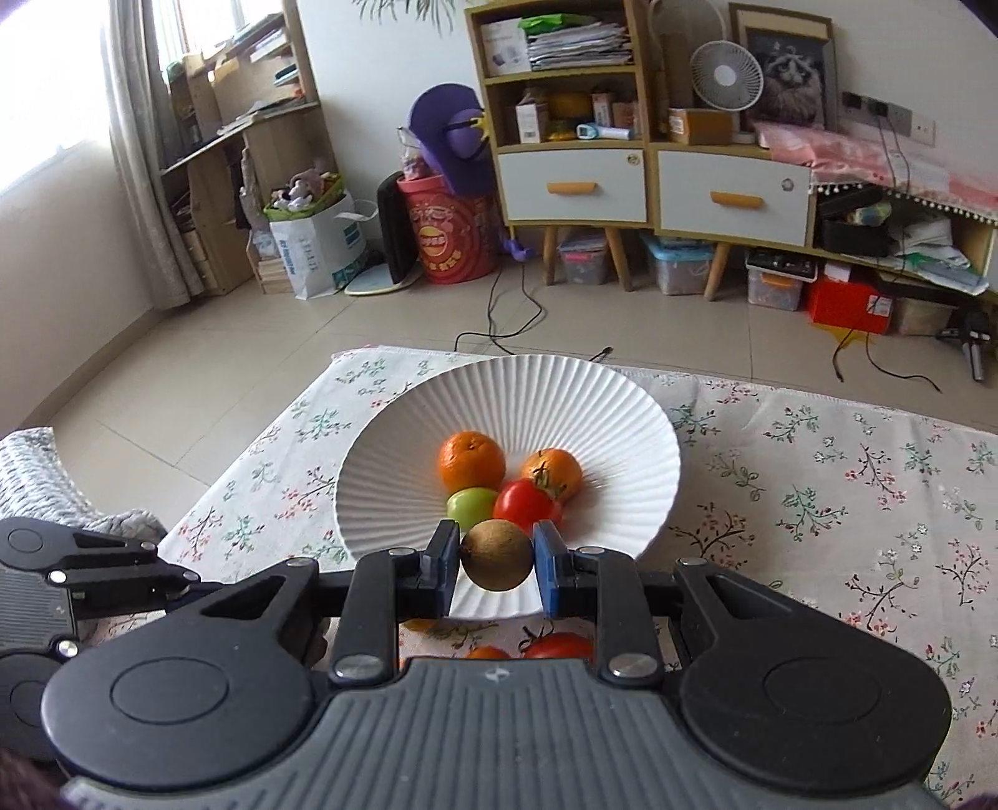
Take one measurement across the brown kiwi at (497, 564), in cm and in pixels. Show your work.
Physical size ≈ 2.2 cm
Edge pixels: (497, 519), (497, 592)
Size in pixels = 592 - 519 = 73 px
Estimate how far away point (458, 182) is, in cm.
112.2
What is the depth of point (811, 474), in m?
0.262
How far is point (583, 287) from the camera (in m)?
1.196
